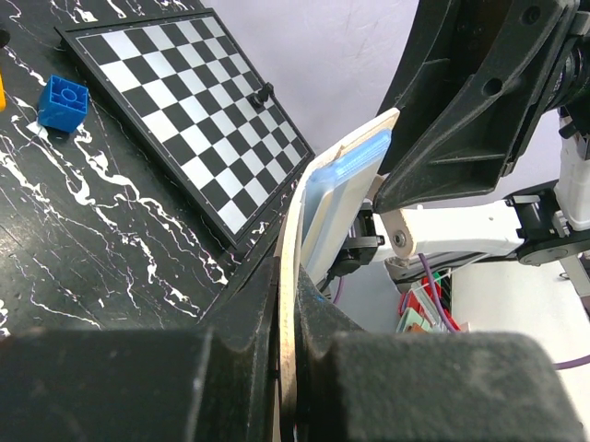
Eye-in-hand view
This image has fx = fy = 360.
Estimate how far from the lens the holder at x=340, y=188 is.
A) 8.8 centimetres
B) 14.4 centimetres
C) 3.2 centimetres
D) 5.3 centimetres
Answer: B) 14.4 centimetres
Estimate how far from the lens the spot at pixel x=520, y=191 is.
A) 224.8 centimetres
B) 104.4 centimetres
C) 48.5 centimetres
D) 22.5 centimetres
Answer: C) 48.5 centimetres
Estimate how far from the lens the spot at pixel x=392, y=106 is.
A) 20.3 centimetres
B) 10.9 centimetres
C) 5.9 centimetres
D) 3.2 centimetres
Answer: A) 20.3 centimetres
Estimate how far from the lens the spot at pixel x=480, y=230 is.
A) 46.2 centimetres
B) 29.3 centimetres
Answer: A) 46.2 centimetres
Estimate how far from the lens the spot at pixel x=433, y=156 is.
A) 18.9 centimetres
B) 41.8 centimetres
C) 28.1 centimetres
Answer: A) 18.9 centimetres
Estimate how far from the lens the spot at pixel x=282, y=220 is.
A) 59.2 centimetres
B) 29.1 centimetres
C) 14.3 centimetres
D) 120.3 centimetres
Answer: A) 59.2 centimetres
